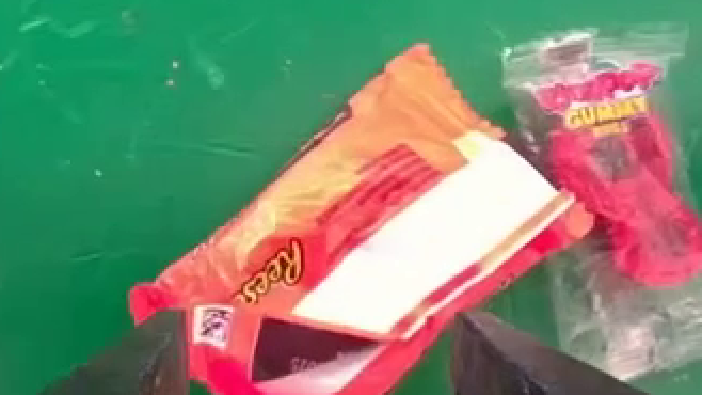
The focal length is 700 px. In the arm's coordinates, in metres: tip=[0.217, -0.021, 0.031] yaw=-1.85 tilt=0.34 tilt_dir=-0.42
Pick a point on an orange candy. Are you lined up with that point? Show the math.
Orange candy: at (361, 257)
Spot straight below the gripper: (320, 325)
Error right in the picture: about 0.008 m
Error up in the picture: about 0.013 m
Picture right, in the arm's axes = (cos(yaw), sin(yaw)) = (cos(-1.85), sin(-1.85)) = (-0.276, -0.961)
Picture up, in the arm's axes = (-sin(yaw), cos(yaw)) = (0.961, -0.276)
Move = error right * picture right + error up * picture up = 0.008 * (-0.276, -0.961) + 0.013 * (0.961, -0.276) = (0.010, -0.011) m
Target = tip + move = (0.217, -0.021) + (0.010, -0.011) = (0.227, -0.032) m
Distance to move = sqrt(0.010^2 + (-0.011)^2) = 0.015 m
Lined up (within 0.02 m)? 0.015 < 0.02, so yes
